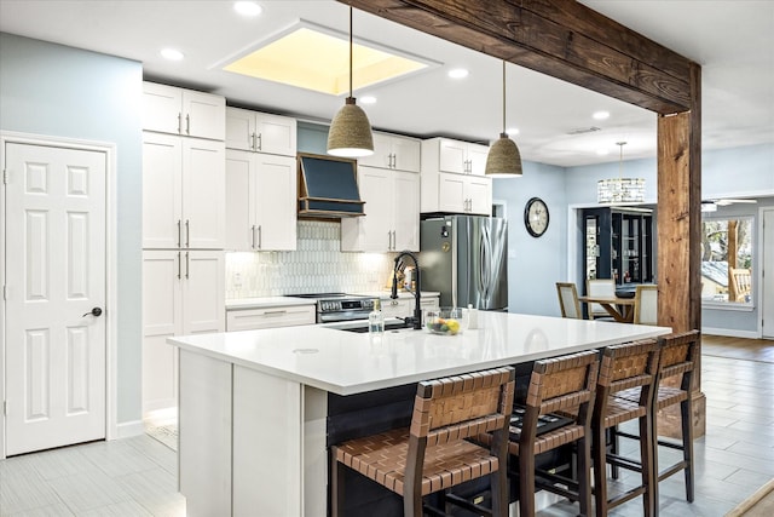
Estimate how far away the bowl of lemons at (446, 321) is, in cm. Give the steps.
Endpoints: (424, 324), (464, 324)
Physical size: about 20.8 cm
Apparent size = 464 - 424 = 40 px
Focal length: about 600 px
Depth = focal length * physical size / apparent size = 600 * 20.8 / 40 = 312.0 cm
